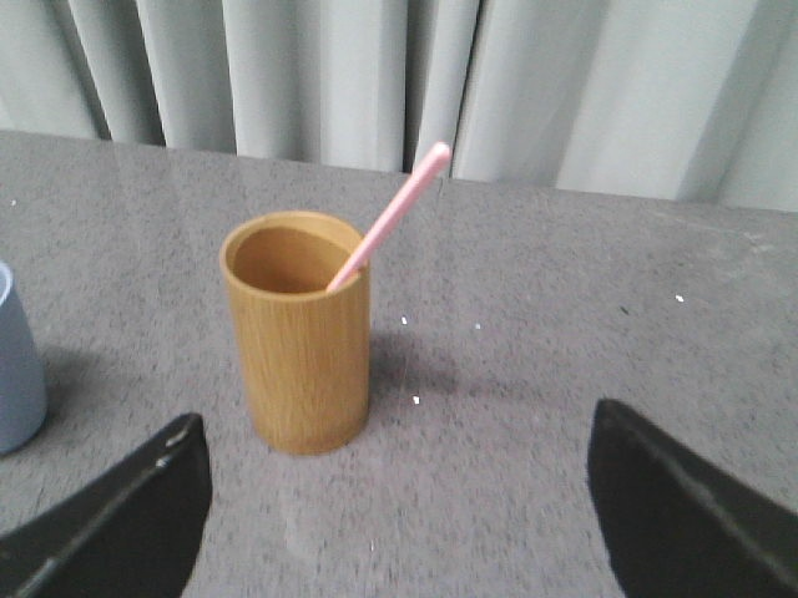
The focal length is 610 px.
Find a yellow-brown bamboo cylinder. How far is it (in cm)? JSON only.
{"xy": [301, 333], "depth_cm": 31.4}
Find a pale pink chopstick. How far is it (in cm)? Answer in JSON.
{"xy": [439, 156], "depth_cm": 25.5}
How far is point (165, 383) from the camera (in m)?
0.426
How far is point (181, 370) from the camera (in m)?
0.435
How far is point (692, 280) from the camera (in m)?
0.538
